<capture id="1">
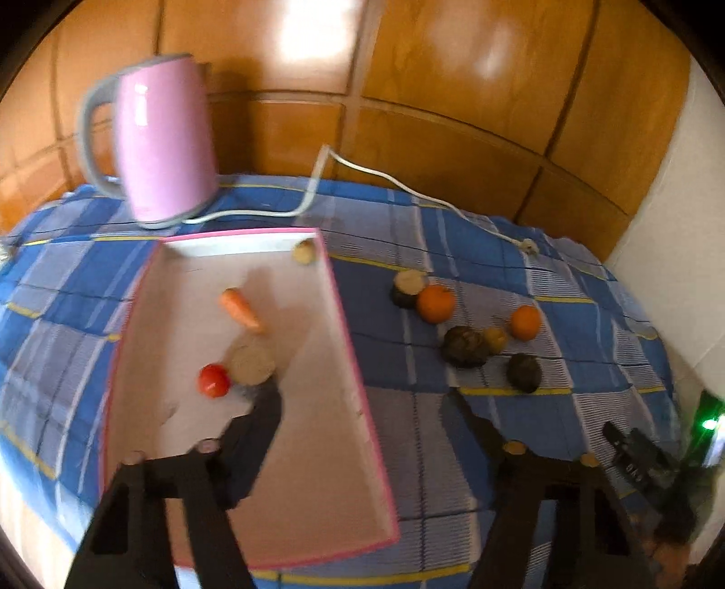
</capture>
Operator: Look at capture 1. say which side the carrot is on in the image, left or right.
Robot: left
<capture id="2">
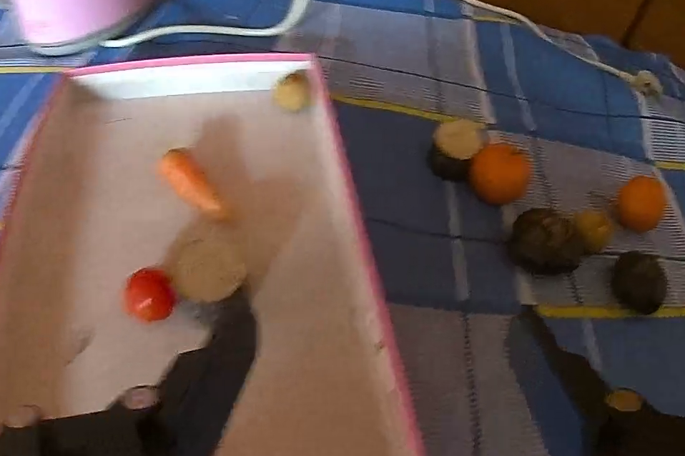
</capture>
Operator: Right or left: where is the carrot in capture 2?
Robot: left
